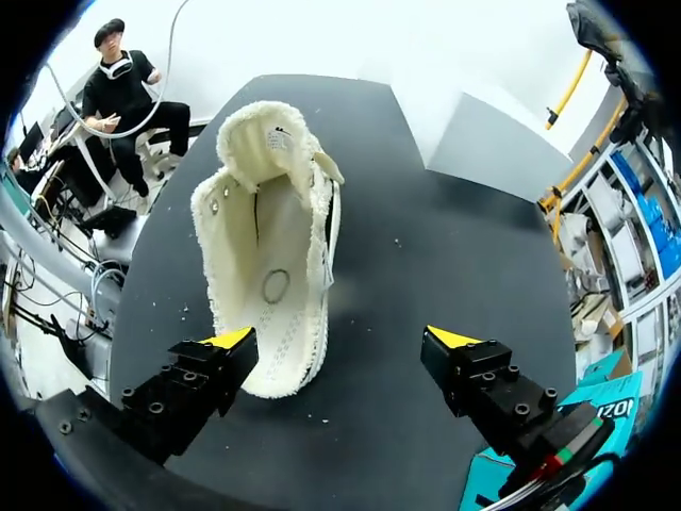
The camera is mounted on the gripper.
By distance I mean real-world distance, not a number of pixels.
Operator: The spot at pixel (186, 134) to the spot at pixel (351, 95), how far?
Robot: Estimated: 129 cm.
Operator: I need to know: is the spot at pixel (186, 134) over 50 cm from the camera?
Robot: yes
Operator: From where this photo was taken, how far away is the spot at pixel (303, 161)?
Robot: I'd say 13 cm.
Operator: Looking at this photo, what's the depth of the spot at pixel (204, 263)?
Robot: Roughly 13 cm.
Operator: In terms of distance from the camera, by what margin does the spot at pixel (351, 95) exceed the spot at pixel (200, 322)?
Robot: Estimated 24 cm.
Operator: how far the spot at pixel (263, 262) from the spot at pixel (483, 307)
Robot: Roughly 24 cm.
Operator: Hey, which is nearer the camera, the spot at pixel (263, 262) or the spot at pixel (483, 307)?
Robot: Going with the spot at pixel (263, 262).
